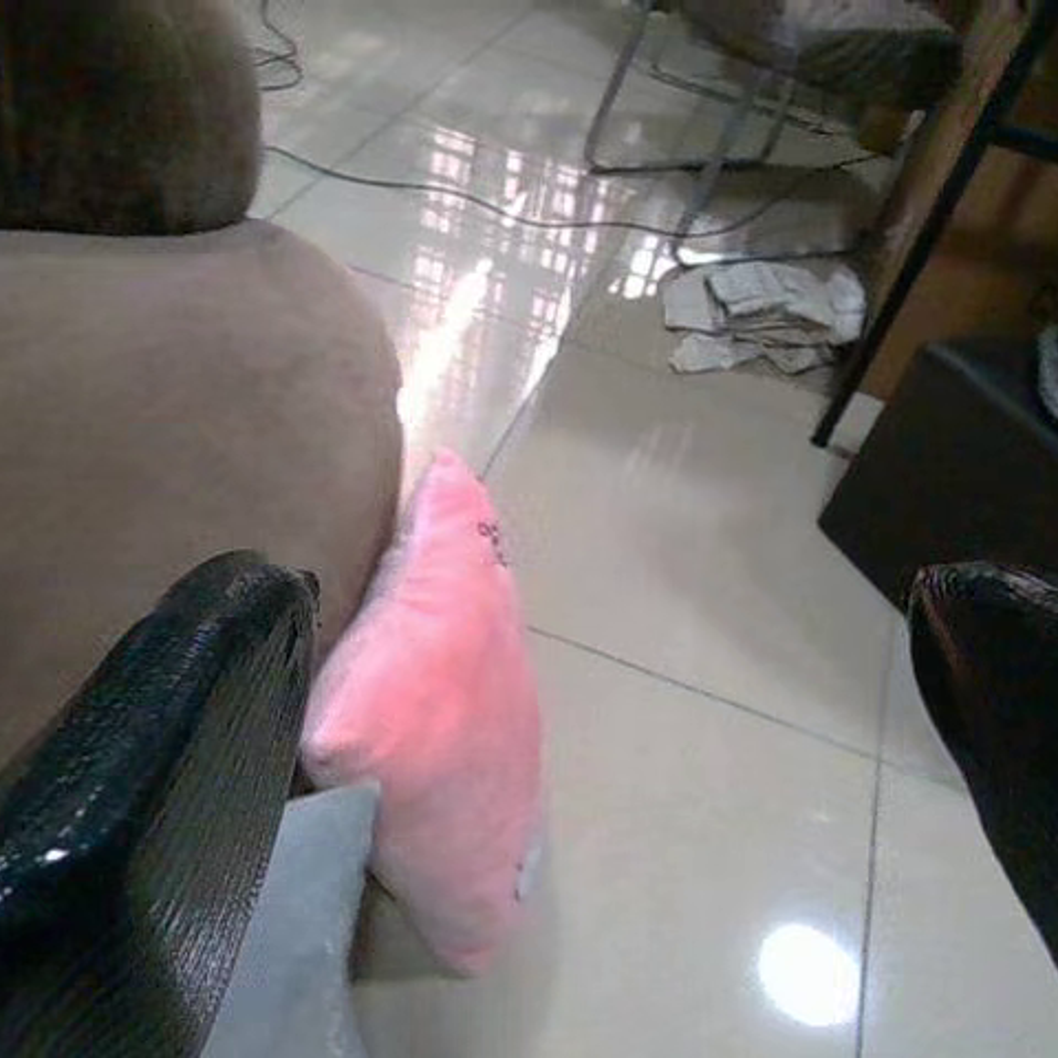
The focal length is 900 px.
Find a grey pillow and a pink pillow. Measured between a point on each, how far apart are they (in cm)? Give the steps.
Grey pillow: pixel (283, 1008), depth ≈ 43.4 cm
Pink pillow: pixel (422, 706), depth ≈ 53.9 cm
Gap in the image plane ≈ 13.4 cm
Depth gap = 53.9 − 43.4 = 10.5 cm
Total distance = √(gap in the image plane² + depth gap²) = √(13.4² + 10.5²) = 17.0 cm
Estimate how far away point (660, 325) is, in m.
1.370
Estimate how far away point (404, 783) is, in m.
0.540
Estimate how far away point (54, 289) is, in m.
0.652
